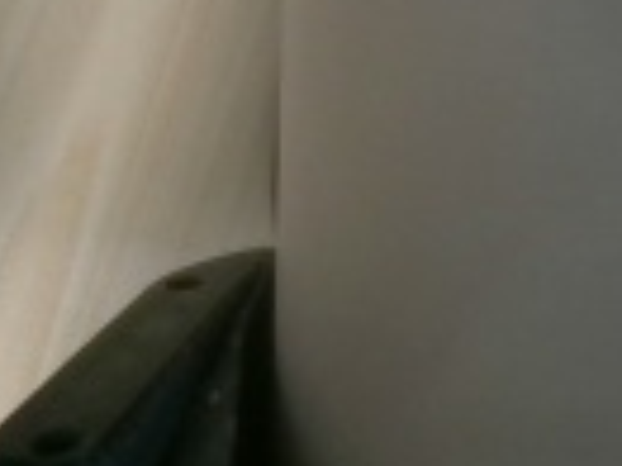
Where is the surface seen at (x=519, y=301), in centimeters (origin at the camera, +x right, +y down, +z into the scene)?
(1.3, 0.4, 6.2)

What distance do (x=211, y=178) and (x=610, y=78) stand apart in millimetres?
142

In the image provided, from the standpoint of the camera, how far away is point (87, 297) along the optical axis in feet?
0.577

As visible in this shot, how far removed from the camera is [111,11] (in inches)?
6.20

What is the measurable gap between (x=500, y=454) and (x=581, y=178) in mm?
19

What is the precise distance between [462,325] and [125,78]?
11.0cm

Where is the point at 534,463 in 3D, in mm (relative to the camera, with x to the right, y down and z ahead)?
(14, 15, 64)

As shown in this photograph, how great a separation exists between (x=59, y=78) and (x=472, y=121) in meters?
0.102

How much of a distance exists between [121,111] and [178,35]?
0.63 inches

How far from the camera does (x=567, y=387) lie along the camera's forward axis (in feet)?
0.202

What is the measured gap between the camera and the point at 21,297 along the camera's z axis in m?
0.162

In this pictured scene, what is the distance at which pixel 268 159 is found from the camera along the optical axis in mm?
210

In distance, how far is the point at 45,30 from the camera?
14.8 cm

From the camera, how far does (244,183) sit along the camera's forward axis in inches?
8.13

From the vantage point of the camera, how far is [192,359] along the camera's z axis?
0.270ft

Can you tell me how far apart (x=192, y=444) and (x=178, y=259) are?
0.117 m

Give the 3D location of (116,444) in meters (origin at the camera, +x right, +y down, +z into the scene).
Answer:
(-0.012, 0.014, 0.071)

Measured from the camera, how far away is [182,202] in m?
0.189
